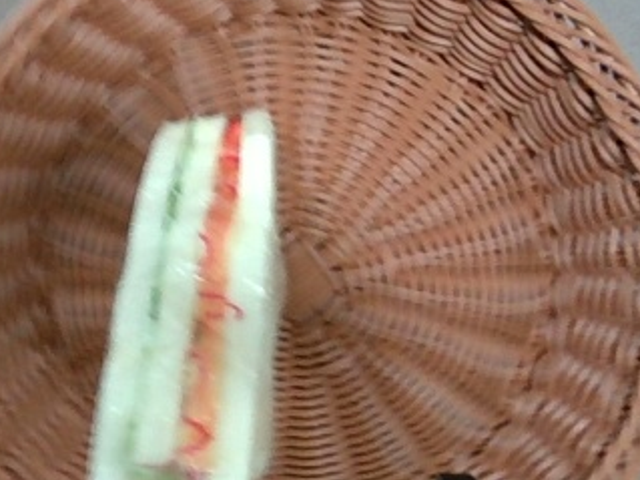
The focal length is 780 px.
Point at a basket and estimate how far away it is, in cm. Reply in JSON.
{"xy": [524, 348], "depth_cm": 33.2}
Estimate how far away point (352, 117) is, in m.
0.32
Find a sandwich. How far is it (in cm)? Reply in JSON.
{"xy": [189, 328], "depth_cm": 25.5}
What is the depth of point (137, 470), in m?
0.23
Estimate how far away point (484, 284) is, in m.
0.33
